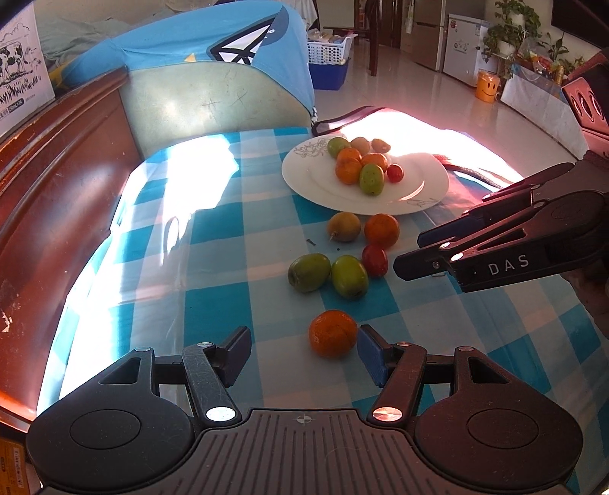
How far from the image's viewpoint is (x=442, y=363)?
3.36 inches

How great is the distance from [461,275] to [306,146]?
0.986 feet

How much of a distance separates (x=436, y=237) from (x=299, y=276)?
10.8 centimetres

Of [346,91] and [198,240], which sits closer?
[198,240]

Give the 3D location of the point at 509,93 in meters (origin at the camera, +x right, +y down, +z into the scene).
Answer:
(1.709, -1.421, 1.593)

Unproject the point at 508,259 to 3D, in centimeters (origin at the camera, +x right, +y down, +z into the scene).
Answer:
(9.3, -0.2, 10.6)

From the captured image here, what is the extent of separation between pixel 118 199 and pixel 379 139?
0.376 metres

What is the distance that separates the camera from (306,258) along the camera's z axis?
8.65 inches

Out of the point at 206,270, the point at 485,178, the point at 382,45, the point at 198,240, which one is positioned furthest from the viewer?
the point at 382,45

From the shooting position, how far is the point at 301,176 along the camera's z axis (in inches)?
12.60

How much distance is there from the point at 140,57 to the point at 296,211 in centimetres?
36.3

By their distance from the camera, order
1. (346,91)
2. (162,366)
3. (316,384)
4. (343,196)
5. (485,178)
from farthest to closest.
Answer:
1. (346,91)
2. (485,178)
3. (343,196)
4. (316,384)
5. (162,366)

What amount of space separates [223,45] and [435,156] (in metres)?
0.352

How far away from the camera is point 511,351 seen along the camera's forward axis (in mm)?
179

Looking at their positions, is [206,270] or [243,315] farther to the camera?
[206,270]

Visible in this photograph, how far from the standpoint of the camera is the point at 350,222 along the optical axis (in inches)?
9.80

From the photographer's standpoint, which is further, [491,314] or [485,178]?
[485,178]

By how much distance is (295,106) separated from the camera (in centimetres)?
42.5

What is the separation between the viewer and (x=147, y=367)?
0.075 m

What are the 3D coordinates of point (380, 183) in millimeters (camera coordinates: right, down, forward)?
(80, -84, 287)

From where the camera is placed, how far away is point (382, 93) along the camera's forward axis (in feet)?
5.252

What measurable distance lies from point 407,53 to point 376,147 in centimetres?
377.6

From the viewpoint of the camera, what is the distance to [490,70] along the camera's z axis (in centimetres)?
174.5
